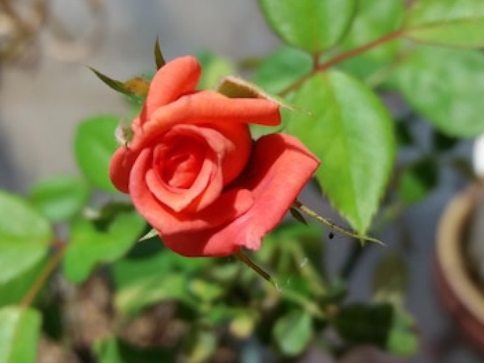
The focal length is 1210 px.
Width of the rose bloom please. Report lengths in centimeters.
3.3 cm
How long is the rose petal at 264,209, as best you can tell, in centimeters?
3.0 cm
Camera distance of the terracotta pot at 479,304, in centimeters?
49.9 cm
